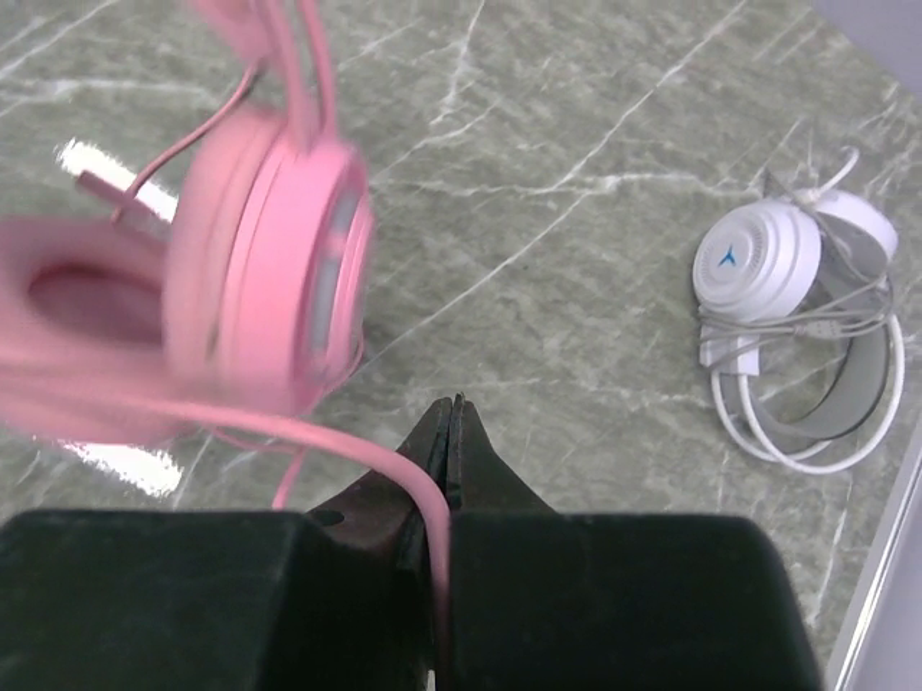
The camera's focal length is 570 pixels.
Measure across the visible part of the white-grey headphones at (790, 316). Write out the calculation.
Actual size: about 14.2 cm
Edge pixels: (701, 325), (892, 307)
Size in the image = sqrt((892 - 701)^2 + (325 - 307)^2) = 192 px
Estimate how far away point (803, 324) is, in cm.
38.9
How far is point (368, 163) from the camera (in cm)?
40.2
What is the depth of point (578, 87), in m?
0.451
